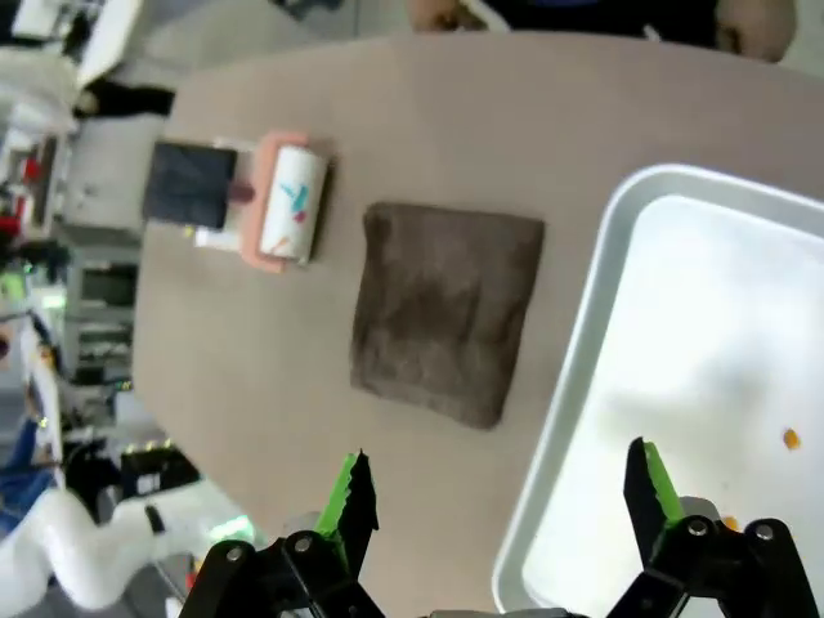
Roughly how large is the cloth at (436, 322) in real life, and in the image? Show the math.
Real size ≈ 15.7 cm
Opposite edges: (422, 406), (456, 211)
Size in the image = √((456 − 422)² + (406 − 211)²) = 198 px
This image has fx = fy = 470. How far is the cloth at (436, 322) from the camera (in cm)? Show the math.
Depth = focal length × real size / size in the image = 470 × 15.7 / 198 = 37.3 cm
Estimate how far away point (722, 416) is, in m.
0.250
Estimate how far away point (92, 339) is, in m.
1.791
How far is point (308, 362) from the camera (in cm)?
47.7
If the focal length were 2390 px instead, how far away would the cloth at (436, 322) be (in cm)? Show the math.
Depth = focal length × real size / size in the image = 2390 × 15.7 / 198 = 189.5 cm
